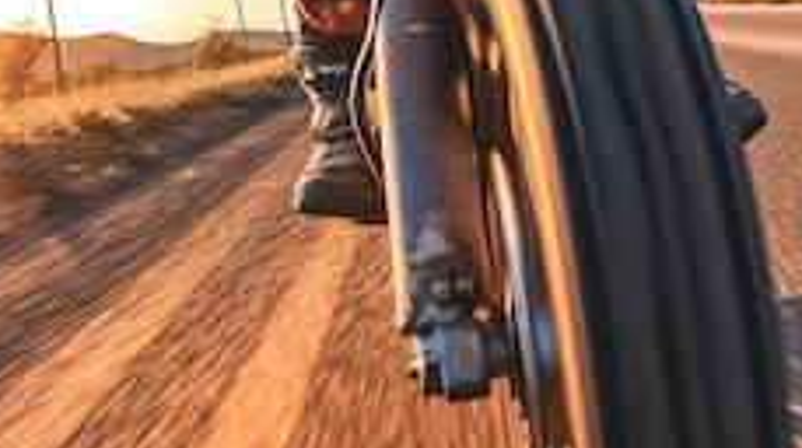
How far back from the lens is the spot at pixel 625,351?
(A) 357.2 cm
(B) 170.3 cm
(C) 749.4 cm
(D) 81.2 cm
D
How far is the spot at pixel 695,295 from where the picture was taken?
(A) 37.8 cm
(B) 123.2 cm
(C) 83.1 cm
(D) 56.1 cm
C
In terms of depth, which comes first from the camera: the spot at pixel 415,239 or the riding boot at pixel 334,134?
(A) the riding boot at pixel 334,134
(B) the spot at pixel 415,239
B
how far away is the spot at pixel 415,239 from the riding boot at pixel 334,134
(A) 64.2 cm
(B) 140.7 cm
A
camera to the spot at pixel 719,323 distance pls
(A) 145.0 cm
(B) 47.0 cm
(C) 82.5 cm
C
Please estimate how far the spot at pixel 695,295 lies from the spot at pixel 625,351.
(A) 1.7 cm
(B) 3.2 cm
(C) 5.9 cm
C
